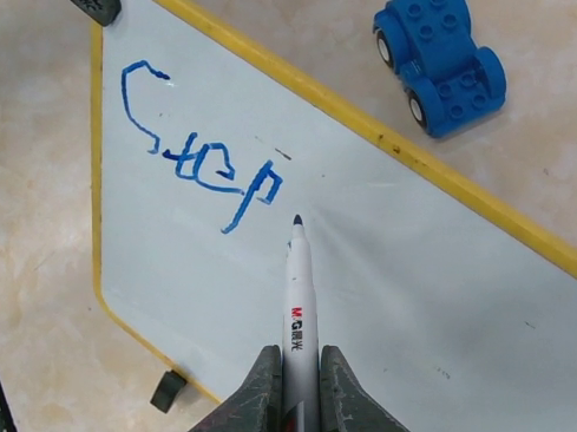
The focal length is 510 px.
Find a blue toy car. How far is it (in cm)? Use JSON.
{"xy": [450, 71], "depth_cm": 32.5}
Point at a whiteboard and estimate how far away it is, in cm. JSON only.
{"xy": [523, 374], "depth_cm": 18.0}
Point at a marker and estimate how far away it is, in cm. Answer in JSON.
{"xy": [300, 341], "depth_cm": 13.8}
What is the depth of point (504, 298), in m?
0.169
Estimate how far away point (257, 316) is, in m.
0.244
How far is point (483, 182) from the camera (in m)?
0.338
